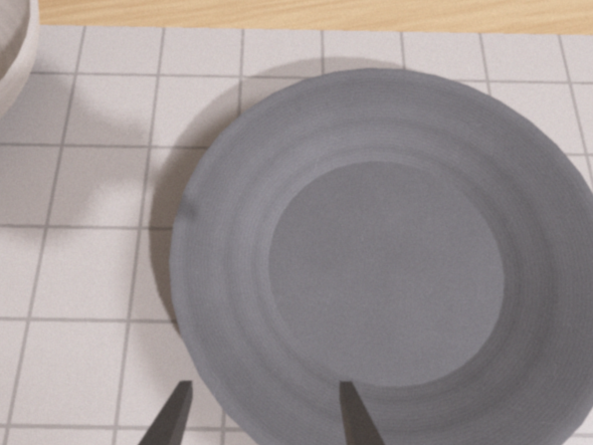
* **depth reading for the spot at (383, 61):** 26.8 centimetres.
* **the plate near (396, 271) depth from viewpoint:** 22.3 centimetres.
* **lens-to-spot at (262, 303) distance:** 21.3 centimetres.
* **range to the spot at (392, 419):** 19.6 centimetres.
* **estimated depth of the spot at (22, 25):** 24.5 centimetres.
* **additional distance the spot at (134, 126) beyond the spot at (129, 406):** 4.6 centimetres.
* **the spot at (129, 406)–the plate near (396, 271) distance:** 11.5 centimetres.
* **the spot at (392, 419) ↔ the spot at (22, 25) distance:** 22.9 centimetres.
